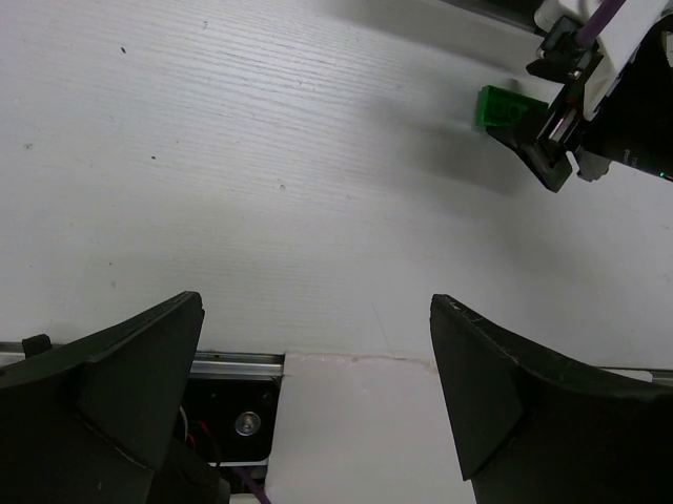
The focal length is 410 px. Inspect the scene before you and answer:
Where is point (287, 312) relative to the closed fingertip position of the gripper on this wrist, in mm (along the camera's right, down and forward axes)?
(-27, 28, 182)

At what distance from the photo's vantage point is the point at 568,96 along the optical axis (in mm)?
232

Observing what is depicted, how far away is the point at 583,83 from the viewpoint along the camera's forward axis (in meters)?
0.224

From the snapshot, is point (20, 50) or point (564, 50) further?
point (20, 50)

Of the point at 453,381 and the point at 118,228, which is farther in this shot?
the point at 118,228

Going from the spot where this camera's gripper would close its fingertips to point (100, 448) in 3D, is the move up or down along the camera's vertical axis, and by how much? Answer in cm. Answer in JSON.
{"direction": "down", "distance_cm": 2.5}

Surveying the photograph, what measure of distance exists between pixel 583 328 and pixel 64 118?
48.8cm

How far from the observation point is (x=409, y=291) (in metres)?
0.358

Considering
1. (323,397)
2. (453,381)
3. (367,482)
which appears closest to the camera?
(453,381)

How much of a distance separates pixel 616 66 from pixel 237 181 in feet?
0.782

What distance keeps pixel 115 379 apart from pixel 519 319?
38.2 centimetres

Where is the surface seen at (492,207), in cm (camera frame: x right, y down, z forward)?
(14.7, -4.4, 36.9)

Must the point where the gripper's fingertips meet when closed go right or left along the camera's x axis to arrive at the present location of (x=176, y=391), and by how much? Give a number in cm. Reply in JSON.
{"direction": "left", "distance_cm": 4.2}

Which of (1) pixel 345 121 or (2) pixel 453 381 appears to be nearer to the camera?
(2) pixel 453 381

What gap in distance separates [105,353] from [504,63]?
1.244 feet

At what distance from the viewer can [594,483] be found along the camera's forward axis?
0.201 feet

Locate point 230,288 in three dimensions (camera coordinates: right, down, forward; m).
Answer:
(-0.075, 0.025, 0.317)

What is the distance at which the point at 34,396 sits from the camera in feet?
0.223

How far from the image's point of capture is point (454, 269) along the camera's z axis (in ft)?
1.204

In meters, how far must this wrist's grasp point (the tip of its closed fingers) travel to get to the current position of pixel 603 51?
0.185

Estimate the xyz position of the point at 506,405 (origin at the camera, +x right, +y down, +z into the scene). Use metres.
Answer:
(0.037, 0.031, 0.085)

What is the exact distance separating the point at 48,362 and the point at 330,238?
259mm

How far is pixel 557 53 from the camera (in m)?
0.203

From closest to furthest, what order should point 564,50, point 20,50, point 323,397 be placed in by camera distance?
1. point 564,50
2. point 20,50
3. point 323,397

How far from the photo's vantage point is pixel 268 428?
33.5cm

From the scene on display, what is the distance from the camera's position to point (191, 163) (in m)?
0.297

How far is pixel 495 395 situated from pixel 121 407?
0.086 metres
